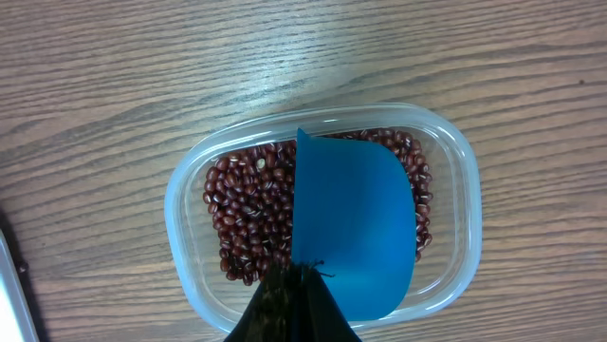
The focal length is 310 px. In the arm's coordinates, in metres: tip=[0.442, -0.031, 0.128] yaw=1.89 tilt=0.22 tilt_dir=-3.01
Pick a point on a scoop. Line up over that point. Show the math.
Scoop: pixel (355, 208)
Where the gripper would land: (295, 192)
Offset right in the picture ≈ 0.020 m
Offset up in the picture ≈ 0.018 m, ignoring height (the point only appears below the landing spot because of the viewpoint)
Picture right, in the arm's axes = (cos(yaw), sin(yaw)) = (cos(1.89), sin(1.89)) = (-0.314, 0.949)
Picture up, in the arm's axes = (-sin(yaw), cos(yaw)) = (-0.949, -0.314)
Move = offset right × picture right + offset up × picture up = 0.020 × (-0.314, 0.949) + 0.018 × (-0.949, -0.314) = (-0.023, 0.013) m
Target = tip + move = (0.442, -0.031) + (-0.023, 0.013) = (0.419, -0.018) m
Distance to move = √((-0.023)² + 0.013²) = 0.026 m
Already lined up (within 0.02 m)? 0.026 ≥ 0.02, so no
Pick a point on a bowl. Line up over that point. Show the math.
Bowl: pixel (410, 118)
Where the gripper would land: (295, 192)
Offset right in the picture ≈ 0.054 m
Offset up in the picture ≈ 0.048 m
Picture right, in the arm's axes = (cos(yaw), sin(yaw)) = (cos(1.89), sin(1.89)) = (-0.314, 0.949)
Picture up, in the arm's axes = (-sin(yaw), cos(yaw)) = (-0.949, -0.314)
Move = offset right × picture right + offset up × picture up = 0.054 × (-0.314, 0.949) + 0.048 × (-0.949, -0.314) = (-0.063, 0.036) m
Target = tip + move = (0.442, -0.031) + (-0.063, 0.036) = (0.379, 0.005) m
Distance to move = √((-0.063)² + 0.036²) = 0.073 m
Already lined up (within 0.02 m)? 0.073 ≥ 0.02, so no
